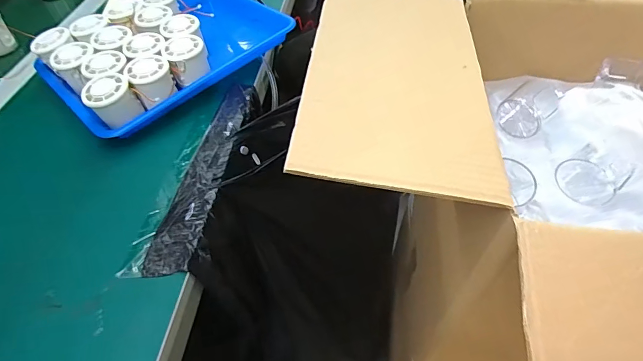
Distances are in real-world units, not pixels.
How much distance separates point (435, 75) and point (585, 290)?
238mm

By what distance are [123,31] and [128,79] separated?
131mm

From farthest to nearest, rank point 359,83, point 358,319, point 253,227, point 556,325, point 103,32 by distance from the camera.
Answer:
point 358,319 > point 103,32 > point 253,227 > point 359,83 > point 556,325

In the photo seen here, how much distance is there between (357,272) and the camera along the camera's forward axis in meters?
0.683

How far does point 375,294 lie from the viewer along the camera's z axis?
718 millimetres

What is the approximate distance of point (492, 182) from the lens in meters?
0.300

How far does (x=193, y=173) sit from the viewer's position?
0.467 metres

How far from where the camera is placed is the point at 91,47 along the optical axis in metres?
0.550

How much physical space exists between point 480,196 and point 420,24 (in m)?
0.255

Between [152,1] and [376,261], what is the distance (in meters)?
0.600

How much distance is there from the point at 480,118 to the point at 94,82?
1.518ft

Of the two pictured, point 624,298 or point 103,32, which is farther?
point 103,32

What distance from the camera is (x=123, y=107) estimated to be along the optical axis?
0.510 meters

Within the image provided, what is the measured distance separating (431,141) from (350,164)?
8.3cm

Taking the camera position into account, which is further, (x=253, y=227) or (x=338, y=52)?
(x=253, y=227)

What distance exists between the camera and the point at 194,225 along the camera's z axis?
16.27 inches

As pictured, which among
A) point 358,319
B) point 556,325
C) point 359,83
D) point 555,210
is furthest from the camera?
point 358,319

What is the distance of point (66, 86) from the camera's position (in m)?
0.561

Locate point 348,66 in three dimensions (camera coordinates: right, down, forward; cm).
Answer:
(2.8, -11.7, 39.4)

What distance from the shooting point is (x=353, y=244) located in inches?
26.91

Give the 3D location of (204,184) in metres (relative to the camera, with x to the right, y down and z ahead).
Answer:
(-0.138, 0.005, 0.451)

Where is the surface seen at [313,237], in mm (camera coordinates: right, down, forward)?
(-12, 91, 608)

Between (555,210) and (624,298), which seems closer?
(624,298)
